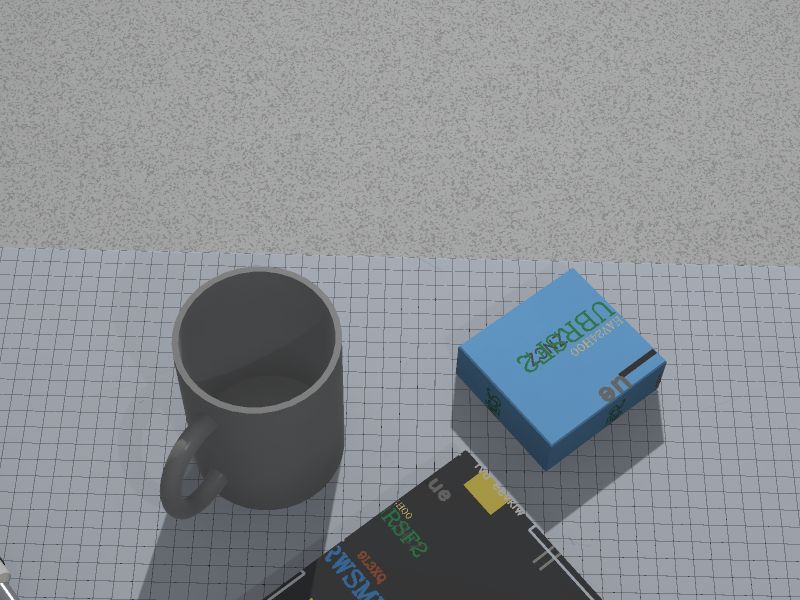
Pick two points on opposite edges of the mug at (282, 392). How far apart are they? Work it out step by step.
Physical size ≈ 7.5 cm
Edge pixels: (181, 392), (342, 392)
Size in pixels = 342 - 181 = 161 px
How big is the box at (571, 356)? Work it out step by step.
Physical size ≈ 8.3 cm
Edge pixels: (494, 414), (623, 318)
Size in pixels = √((623 - 494)² + (414 - 318)²) = 161 px
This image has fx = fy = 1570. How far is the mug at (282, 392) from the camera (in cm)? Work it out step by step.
Depth = focal length × physical size / size in pixels = 1570 × 7.5 / 161 = 73.1 cm
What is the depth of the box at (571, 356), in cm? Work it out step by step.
Depth = focal length × physical size / size in pixels = 1570 × 8.3 / 161 = 80.9 cm
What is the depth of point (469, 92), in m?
2.03
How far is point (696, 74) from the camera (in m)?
2.05
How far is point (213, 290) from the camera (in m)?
0.73
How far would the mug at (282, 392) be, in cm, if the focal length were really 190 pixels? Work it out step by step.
Depth = focal length × physical size / size in pixels = 190 × 7.5 / 161 = 8.9 cm
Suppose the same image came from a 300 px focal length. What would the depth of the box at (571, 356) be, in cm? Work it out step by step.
Depth = focal length × physical size / size in pixels = 300 × 8.3 / 161 = 15.5 cm
